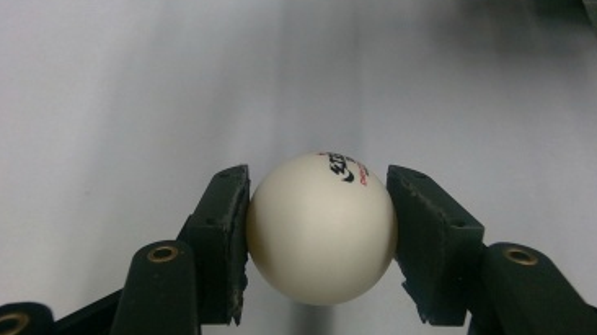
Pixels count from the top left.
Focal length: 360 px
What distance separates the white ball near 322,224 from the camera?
68 mm

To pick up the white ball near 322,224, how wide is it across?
32 mm

